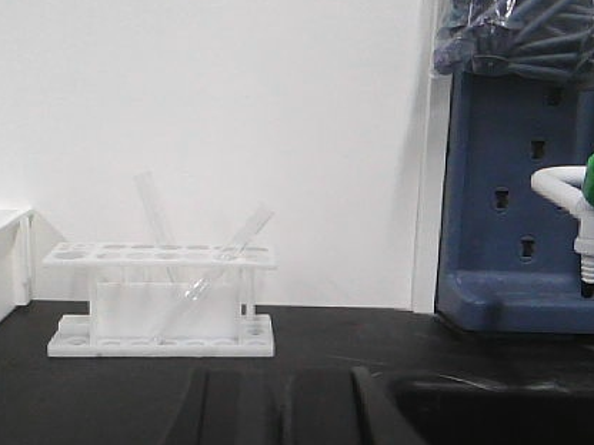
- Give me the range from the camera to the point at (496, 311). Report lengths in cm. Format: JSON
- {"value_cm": 73.5}
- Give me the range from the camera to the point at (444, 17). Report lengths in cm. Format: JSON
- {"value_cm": 72.2}
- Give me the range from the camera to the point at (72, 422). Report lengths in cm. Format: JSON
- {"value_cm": 54.8}
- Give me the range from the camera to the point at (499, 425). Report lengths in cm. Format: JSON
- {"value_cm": 64.4}
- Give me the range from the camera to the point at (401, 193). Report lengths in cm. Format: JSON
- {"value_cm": 83.4}
